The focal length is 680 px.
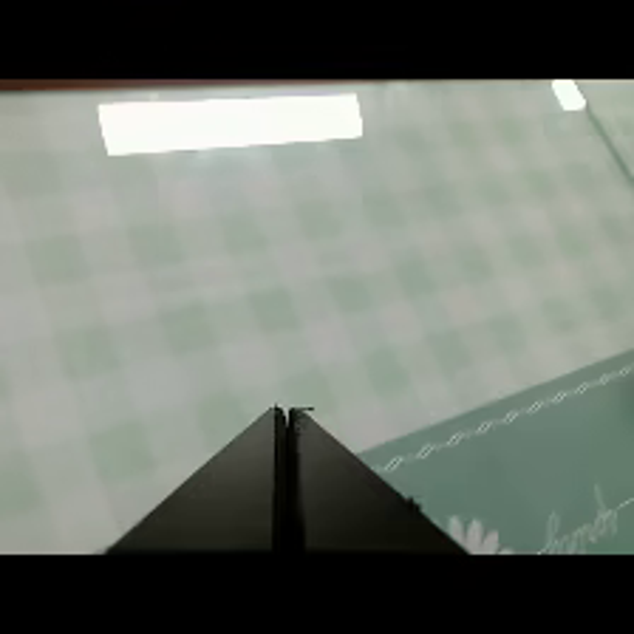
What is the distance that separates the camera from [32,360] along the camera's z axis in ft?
1.53

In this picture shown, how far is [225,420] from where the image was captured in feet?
1.66

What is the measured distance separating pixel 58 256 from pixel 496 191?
0.46 metres

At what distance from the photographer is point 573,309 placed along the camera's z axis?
0.71 meters

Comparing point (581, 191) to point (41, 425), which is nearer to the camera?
point (41, 425)

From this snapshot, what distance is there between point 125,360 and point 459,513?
0.969ft

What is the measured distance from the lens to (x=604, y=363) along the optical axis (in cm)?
69.7

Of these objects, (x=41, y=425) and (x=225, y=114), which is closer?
(x=41, y=425)

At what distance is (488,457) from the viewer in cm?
59.2

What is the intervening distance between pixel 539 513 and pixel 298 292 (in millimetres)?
284

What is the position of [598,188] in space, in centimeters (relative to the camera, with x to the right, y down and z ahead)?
(35.9, -16.6, 80.5)

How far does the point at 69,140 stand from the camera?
1.782 ft

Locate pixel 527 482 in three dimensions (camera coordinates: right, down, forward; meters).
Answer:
(0.205, 0.136, 0.599)

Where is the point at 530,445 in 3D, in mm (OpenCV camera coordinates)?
(213, 107, 616)

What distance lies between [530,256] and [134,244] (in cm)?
41.5

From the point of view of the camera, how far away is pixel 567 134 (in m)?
0.82

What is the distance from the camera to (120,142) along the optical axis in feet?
1.85

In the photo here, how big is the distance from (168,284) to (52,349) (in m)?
0.10

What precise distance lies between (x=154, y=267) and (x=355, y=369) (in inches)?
7.27

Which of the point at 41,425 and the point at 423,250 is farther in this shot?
the point at 423,250

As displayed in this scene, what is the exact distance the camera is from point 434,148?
721 mm
